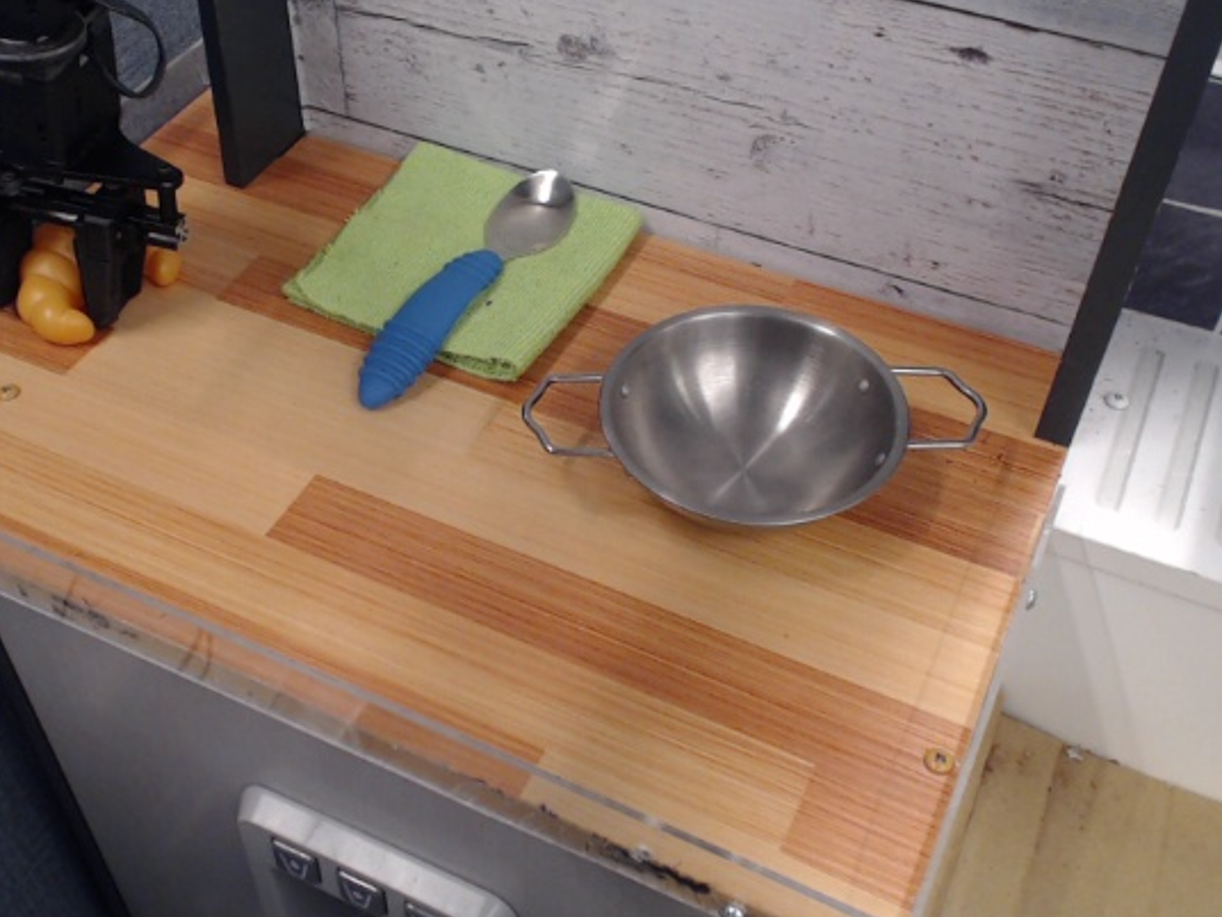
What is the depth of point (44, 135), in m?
0.471
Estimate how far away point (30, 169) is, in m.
0.478
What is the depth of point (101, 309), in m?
0.512
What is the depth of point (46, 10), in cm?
44.3
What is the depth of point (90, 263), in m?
0.498
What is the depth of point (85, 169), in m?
0.482
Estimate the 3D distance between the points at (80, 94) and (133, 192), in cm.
3.7
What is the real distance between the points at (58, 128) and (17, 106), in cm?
1.5
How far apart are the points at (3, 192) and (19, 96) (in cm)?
4.8
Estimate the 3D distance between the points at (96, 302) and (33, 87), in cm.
8.4
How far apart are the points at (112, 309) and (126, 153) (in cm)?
5.8
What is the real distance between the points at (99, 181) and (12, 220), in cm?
6.0
